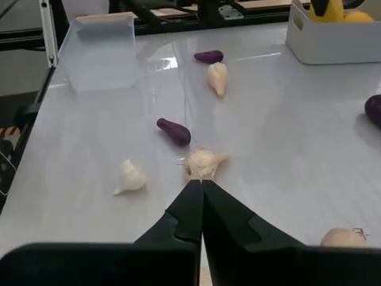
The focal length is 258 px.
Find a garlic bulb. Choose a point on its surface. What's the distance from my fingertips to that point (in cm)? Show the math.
Where the fingertips would meet: pixel (203, 187), depth ≈ 10.9 cm
Garlic bulb: pixel (203, 162), depth ≈ 28.4 cm
Ahead = object depth - fingertip depth = 28.4 - 10.9 = 17.5 cm
Right of the fingertips ≈ 1.8 cm
Down from the fingertips ≈ 0.2 cm
Total distance = sqrt(ahead^2 + right^2 + down^2) = sqrt(17.5^2 + 1.8^2 + 0.2^2) = 17.6 cm
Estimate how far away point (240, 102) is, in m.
0.420
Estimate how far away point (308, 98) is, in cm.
42.3
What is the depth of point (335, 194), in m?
0.292
